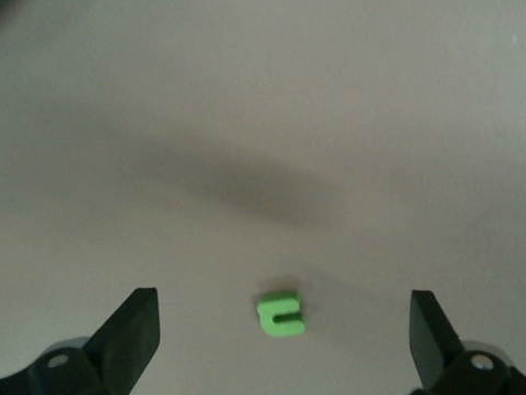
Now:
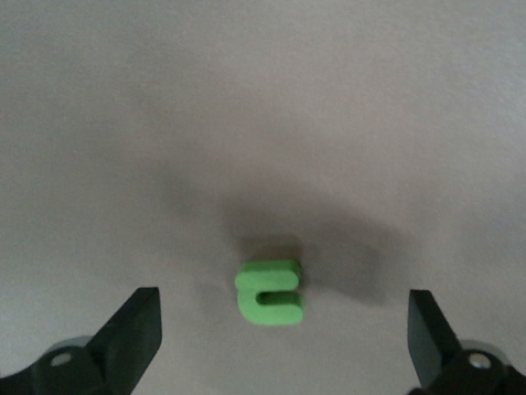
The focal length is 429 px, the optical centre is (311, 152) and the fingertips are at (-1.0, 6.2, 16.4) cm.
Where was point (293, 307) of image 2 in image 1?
[299, 322]
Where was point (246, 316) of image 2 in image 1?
[265, 330]
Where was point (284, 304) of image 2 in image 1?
[292, 321]
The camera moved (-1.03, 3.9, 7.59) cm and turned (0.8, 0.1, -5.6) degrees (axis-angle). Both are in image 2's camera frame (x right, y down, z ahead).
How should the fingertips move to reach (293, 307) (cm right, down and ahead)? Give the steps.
Match in image 1: (299, 322)
Lens distortion: small
Without the rotation = (299, 322) rotated by (-0.8, -0.1, 5.6) degrees = (281, 327)
Shift in y = 327 - 307 = 20 px
Pixels from centre = 327 - 152 = 175 px
Depth = (focal length · move down - pixels from centre · move ahead) / shift = (429 · 3.9 - 175 · 7.59) / 20 = (1673.1 - 1328.25) / 20 = 344.85 / 20 = 17.2 cm
Right of the camera = (x - centre x) · depth / focal length = (293 - 311) · 17.2 / 429 = -0.7 cm
Down from the camera = (y - centre y) · depth / focal length = (307 - 152) · 17.2 / 429 = 6.2 cm
Offset = (right, down, depth) - fingertips = (-0.7, 6.2, 17.2) - (-1.0, 6.2, 16.4) = (0.3, 0.0, 0.8) cm
Would the fingertips close on that exact spot? maybe
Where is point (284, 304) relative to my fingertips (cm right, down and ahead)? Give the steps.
Match in image 1: (292, 321)
Lens distortion: small
Without the rotation = (292, 321) rotated by (-0.8, -0.1, 5.6) degrees = (274, 325)
Shift in y = 325 - 304 = 21 px
Pixels from centre = 325 - 152 = 173 px
Depth = (focal length · move down - pixels from centre · move ahead) / shift = (429 · 3.9 - 173 · 7.59) / 21 = (1673.1 - 1313.07) / 21 = 360.03 / 21 = 17.1 cm
Right of the camera = (x - centre x) · depth / focal length = (284 - 311) · 17.1 / 429 = -1.1 cm
Down from the camera = (y - centre y) · depth / focal length = (304 - 152) · 17.1 / 429 = 6.1 cm
Offset = (right, down, depth) - fingertips = (-1.1, 6.1, 17.1) - (-1.0, 6.2, 16.4) = (-0.1, -0.1, 0.7) cm
Would the fingertips close on that exact spot? maybe
